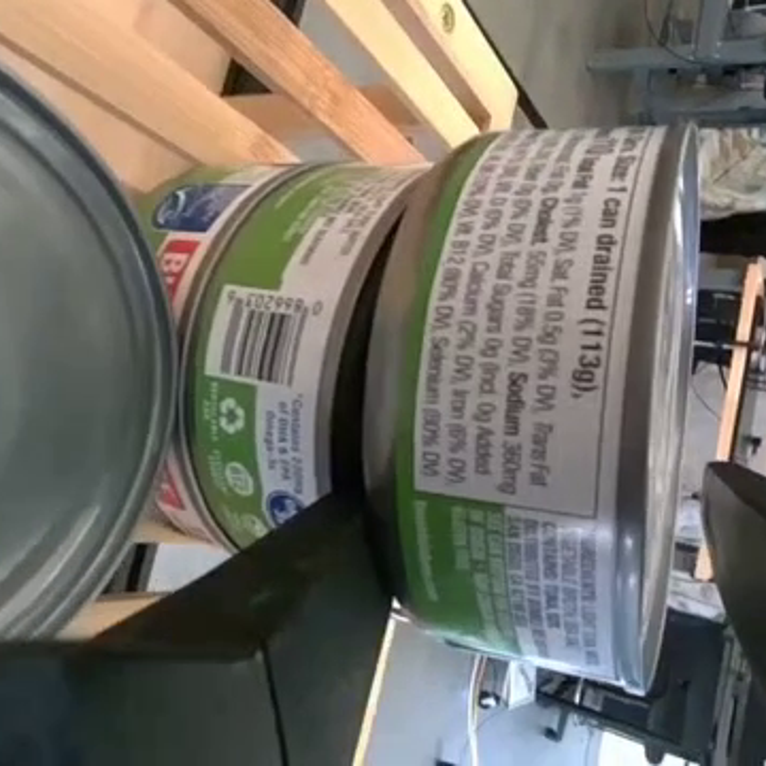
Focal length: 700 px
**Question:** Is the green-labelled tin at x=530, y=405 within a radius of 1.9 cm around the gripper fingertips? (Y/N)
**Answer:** N

